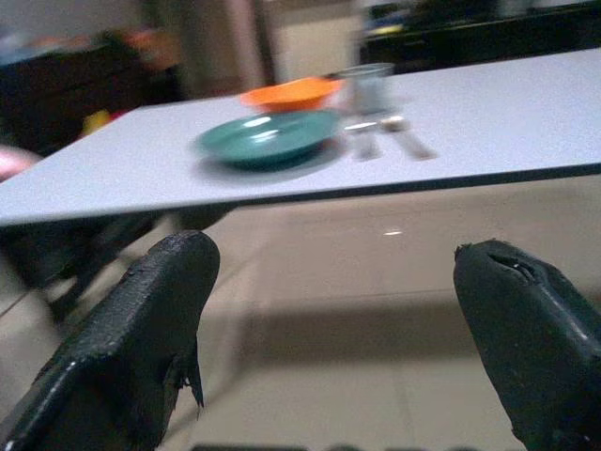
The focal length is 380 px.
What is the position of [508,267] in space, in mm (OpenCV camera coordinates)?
(42, 9, 79)

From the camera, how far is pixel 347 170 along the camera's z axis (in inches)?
18.86

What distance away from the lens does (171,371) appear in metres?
0.071

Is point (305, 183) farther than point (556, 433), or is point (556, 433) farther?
point (305, 183)

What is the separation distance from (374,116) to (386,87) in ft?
0.234

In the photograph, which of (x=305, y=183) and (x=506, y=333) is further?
(x=305, y=183)

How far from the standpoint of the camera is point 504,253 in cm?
8.4

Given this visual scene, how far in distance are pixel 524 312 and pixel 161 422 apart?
0.234 feet

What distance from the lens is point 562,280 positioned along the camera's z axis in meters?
0.072

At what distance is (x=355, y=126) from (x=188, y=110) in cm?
43.5

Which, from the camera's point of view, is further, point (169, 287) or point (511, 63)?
point (511, 63)

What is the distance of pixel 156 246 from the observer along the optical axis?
9.2 centimetres

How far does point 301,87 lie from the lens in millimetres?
762

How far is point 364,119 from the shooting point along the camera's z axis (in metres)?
0.641

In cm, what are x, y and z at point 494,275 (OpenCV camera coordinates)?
(4.1, 1.1, 8.1)

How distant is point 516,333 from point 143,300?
0.070 m

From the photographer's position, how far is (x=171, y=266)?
7.9 cm

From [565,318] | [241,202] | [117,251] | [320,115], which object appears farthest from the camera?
[117,251]

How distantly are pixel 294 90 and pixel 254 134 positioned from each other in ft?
0.653

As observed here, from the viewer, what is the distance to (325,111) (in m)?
0.618

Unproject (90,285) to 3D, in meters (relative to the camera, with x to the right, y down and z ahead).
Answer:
(-0.439, 0.124, 0.786)

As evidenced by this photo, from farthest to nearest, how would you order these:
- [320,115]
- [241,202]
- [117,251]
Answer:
[117,251]
[320,115]
[241,202]

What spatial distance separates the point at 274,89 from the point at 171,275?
74.7 cm
